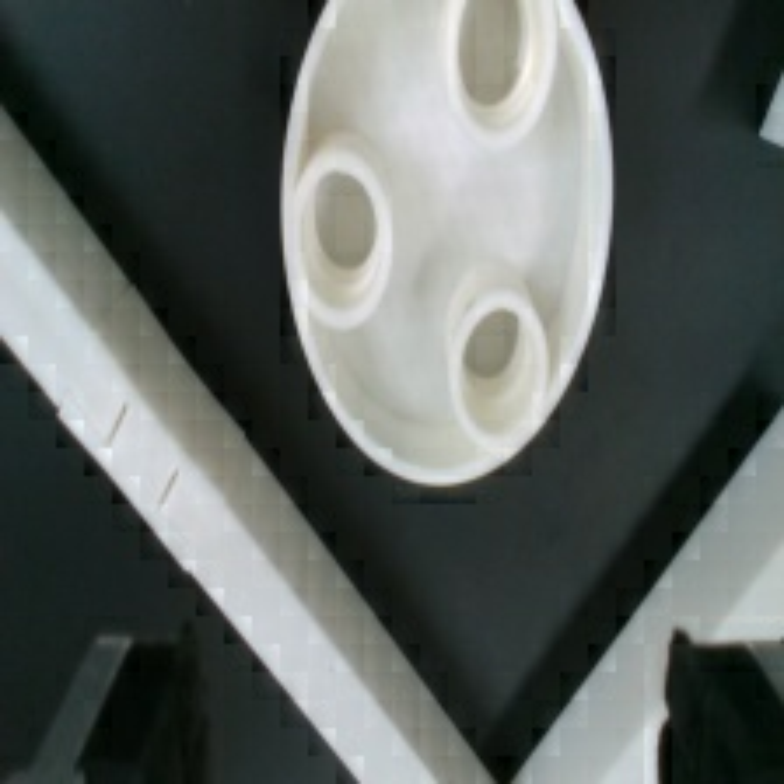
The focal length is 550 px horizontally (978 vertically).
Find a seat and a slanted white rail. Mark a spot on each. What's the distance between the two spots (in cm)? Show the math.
Seat: pixel (439, 229), depth ≈ 19.0 cm
Slanted white rail: pixel (211, 491), depth ≈ 18.9 cm
Difference in the image plane ≈ 9.3 cm
Depth difference = 19.0 - 18.9 = 0.1 cm
Straight-line distance = √(difference in the image plane² + depth difference²) = √(9.3² + 0.1²) = 9.3 cm
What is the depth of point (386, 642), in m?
0.230
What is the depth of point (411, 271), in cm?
19.3
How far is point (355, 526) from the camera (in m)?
0.227
